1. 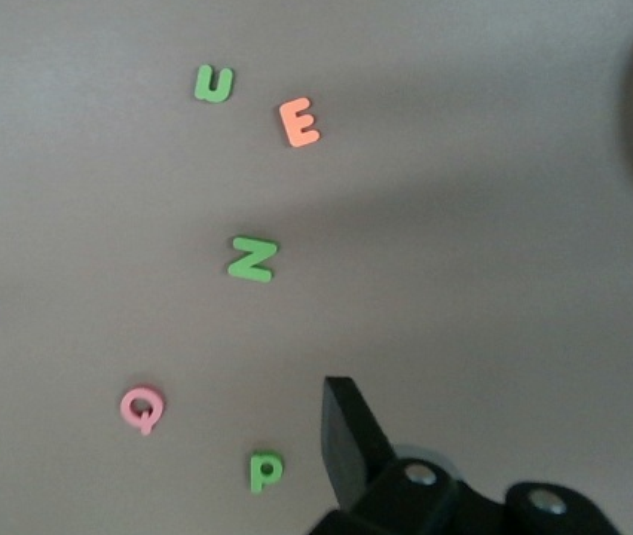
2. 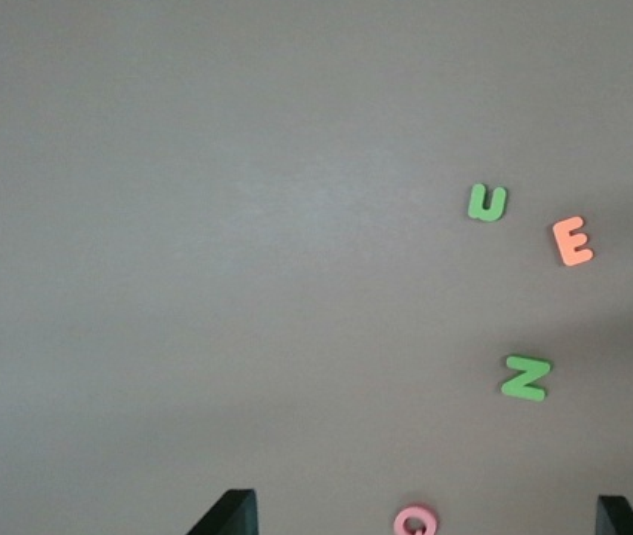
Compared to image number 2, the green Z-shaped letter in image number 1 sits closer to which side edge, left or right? Left
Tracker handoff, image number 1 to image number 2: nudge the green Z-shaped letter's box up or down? Down
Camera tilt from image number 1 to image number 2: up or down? Up
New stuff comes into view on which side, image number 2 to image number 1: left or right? Right
